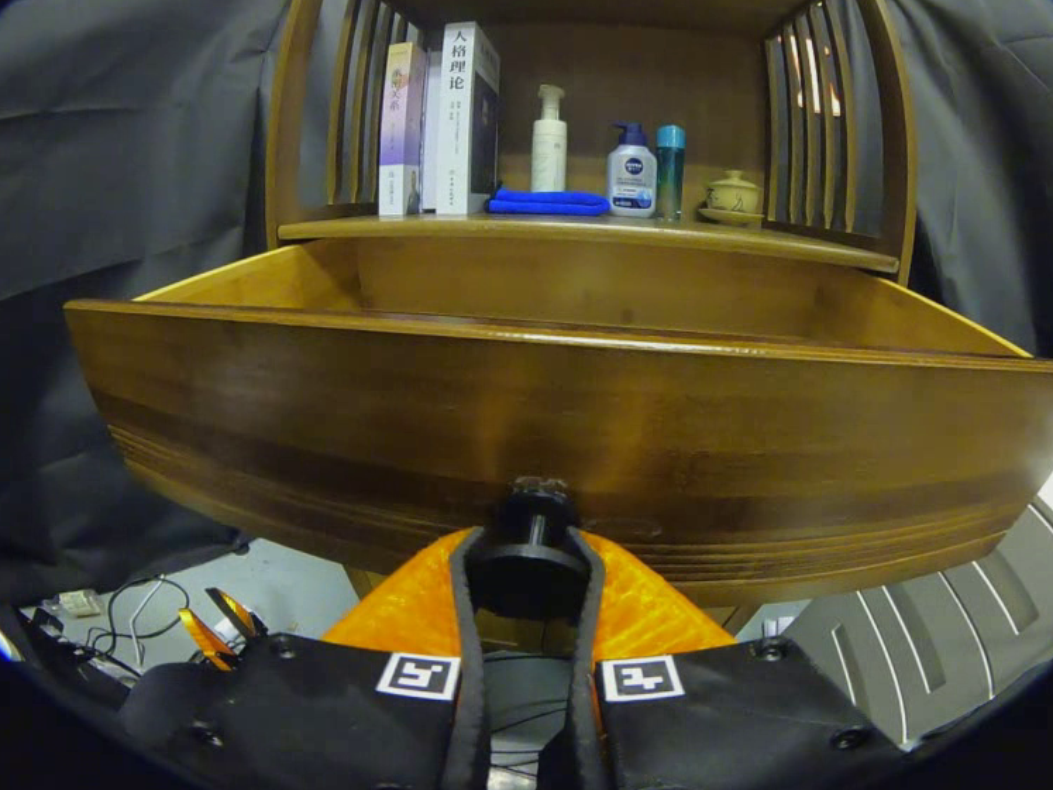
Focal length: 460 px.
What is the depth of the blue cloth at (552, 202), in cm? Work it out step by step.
Physical span ≈ 13.2 cm
Opposite edges: (489, 201), (608, 203)
Span in pixels = √((608 − 489)² + (203 − 201)²) = 119 px
Distance from the camera = focal length × physical span / span in pixels = 460 × 13.2 / 119 = 51.0 cm
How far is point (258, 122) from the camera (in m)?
0.701
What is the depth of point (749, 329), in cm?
43.0
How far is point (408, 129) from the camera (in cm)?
43.0
